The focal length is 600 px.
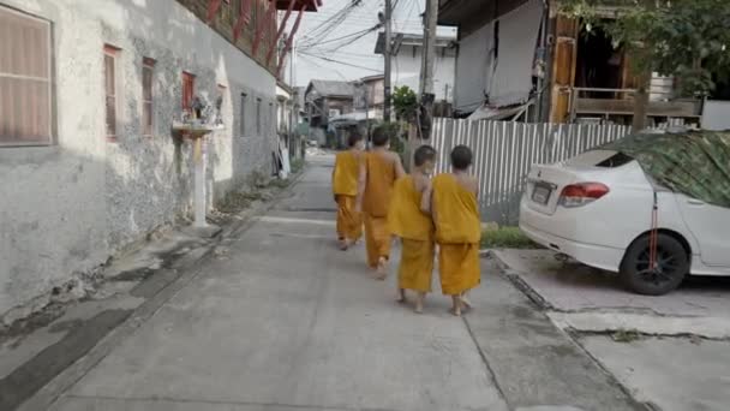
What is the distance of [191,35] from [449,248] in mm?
6594

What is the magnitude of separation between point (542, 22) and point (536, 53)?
2.22ft

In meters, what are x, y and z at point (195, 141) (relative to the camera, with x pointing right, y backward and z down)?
(-2.73, -9.59, -1.03)

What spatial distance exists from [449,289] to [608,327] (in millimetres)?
1417

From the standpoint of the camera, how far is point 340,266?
7.40 meters

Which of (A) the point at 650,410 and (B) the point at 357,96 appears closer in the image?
(A) the point at 650,410

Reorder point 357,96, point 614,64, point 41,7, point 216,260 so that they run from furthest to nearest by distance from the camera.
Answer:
point 357,96 → point 614,64 → point 216,260 → point 41,7

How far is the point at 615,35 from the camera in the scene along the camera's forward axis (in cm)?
758

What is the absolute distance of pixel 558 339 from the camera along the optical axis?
4.99 meters

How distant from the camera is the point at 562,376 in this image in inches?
166

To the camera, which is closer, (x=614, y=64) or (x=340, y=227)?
(x=340, y=227)

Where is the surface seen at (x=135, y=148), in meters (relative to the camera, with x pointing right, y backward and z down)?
(-2.82, -7.31, -0.70)

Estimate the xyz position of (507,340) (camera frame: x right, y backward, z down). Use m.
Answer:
(1.18, -4.95, 1.12)

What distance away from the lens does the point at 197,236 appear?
28.2ft

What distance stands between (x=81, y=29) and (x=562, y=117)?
29.8ft

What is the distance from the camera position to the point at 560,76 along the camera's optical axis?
11609 millimetres

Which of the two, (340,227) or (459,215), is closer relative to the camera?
(459,215)

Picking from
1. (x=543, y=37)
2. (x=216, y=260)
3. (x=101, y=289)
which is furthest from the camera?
(x=543, y=37)

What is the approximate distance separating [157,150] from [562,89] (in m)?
7.67

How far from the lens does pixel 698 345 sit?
4973 mm

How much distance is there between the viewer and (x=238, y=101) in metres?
14.0

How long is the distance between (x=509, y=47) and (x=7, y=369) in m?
13.0

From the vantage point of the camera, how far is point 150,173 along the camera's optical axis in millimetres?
7906
